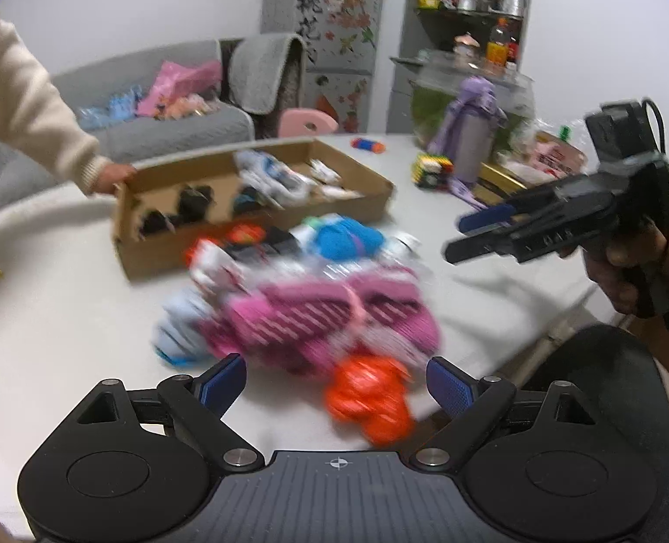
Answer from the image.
Q: Judging by depth only, is the point at <136, 190> nearer to the viewer than the point at <423, 53>? Write 1 for yes and 0 for no.
A: 1
Q: Judging by depth only, is the point at <238, 427> nearer to the viewer than the point at <486, 386>? Write 1 for yes and 0 for no.
A: 0
Q: Judging by depth only, is the point at <373, 212> nearer to the viewer than the point at <348, 418>? Write 1 for yes and 0 for no.
A: 0
Q: Tell me how far into the scene the point at <583, 225> sits, measured from the camera. [cm]
A: Its depth is about 15.6 cm.
Q: Using depth, how far is the point at <583, 225> from the point at <373, 212>? [cm]
A: I'd say 25.8 cm.
